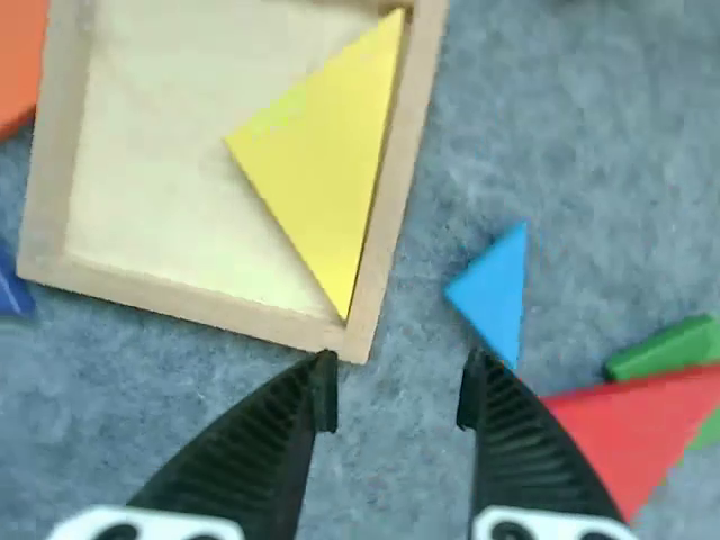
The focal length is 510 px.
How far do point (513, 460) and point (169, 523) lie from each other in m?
0.06

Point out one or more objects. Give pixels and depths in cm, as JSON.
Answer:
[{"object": "red triangle", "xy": [630, 433], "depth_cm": 15.9}, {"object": "light blue triangle", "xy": [495, 293], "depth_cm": 16.0}]

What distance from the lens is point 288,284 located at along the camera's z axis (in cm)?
17.1

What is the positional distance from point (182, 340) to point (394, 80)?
0.371 feet

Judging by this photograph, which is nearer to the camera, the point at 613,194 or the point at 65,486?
the point at 613,194

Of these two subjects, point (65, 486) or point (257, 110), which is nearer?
point (257, 110)

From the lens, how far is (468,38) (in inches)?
6.34

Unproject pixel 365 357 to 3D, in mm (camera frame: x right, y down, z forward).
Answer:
(-3, 29, 167)

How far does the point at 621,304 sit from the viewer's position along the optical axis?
0.547 feet

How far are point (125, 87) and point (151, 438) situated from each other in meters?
0.12

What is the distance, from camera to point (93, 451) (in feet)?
0.60

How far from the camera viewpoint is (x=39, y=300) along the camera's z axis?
0.18 metres

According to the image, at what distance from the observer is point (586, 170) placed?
0.534 ft

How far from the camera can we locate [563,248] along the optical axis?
16.6cm

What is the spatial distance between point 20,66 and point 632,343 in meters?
0.22

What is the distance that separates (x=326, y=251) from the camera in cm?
16.3

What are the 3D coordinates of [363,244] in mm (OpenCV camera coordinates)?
(-4, -8, 164)
